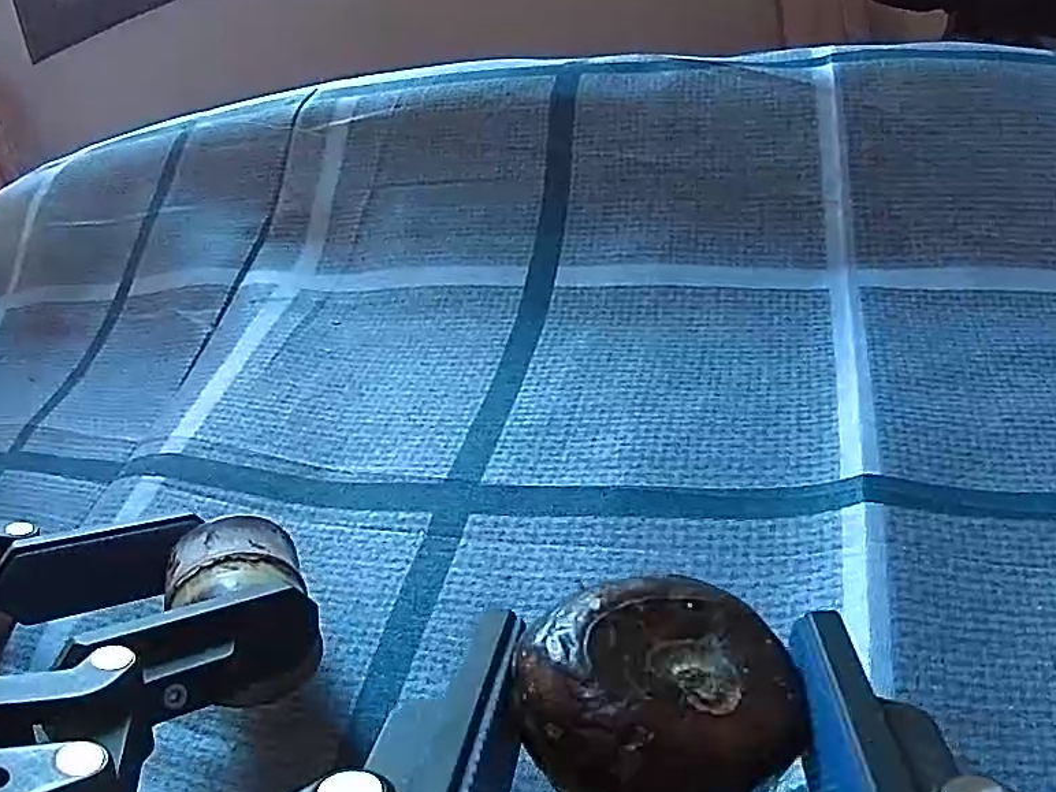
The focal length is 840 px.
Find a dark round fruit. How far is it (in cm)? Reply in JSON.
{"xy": [661, 711], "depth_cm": 9.9}
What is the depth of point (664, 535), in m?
0.201
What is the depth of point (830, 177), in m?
0.291
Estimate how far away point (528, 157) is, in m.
0.317
